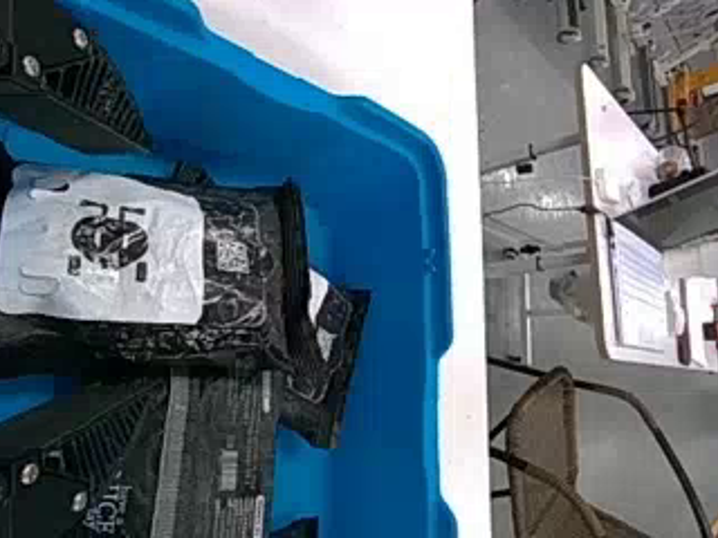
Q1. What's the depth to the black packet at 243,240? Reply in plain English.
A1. Looks like 0.199 m.

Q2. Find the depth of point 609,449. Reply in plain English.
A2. Around 3.228 m.

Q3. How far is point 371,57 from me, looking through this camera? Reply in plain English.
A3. I'd estimate 0.374 m.

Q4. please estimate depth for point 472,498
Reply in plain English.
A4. Close to 0.418 m.

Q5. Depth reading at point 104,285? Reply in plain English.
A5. Depth: 0.156 m.

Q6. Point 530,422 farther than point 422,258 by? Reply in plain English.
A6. Around 1.007 m, I think.

